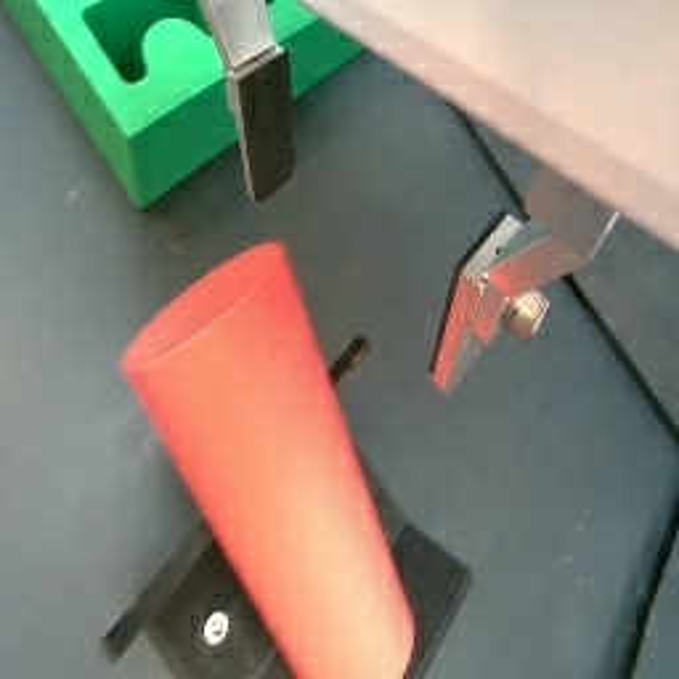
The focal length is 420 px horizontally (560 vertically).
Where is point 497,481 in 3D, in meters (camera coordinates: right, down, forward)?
(0.106, 0.068, 0.264)

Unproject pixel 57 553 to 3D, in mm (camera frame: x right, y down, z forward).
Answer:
(-123, 72, 184)

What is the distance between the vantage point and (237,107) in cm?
13.5

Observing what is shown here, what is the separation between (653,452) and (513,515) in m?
0.14

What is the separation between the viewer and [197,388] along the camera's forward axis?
110 mm

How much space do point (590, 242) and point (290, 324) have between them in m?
0.08

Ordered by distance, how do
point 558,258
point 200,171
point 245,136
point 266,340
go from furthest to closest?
point 200,171, point 245,136, point 266,340, point 558,258

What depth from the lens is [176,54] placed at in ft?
0.68

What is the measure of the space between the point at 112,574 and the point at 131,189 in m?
0.15

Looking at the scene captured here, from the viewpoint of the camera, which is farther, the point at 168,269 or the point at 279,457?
the point at 168,269

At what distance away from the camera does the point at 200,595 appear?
0.19 metres

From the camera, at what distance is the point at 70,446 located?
196mm

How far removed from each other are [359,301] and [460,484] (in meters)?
0.11

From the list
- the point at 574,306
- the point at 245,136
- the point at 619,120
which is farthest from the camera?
the point at 574,306

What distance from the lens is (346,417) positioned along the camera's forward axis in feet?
0.80

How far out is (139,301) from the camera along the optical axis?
0.729 ft

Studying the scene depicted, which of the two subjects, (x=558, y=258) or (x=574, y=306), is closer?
(x=558, y=258)

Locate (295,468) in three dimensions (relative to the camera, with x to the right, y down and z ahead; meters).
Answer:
(-0.011, 0.030, 0.129)

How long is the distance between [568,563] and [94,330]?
303 millimetres

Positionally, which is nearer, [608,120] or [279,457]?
[608,120]

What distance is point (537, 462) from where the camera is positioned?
277 millimetres

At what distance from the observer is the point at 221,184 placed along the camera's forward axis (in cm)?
25.4

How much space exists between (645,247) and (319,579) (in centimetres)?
30.5
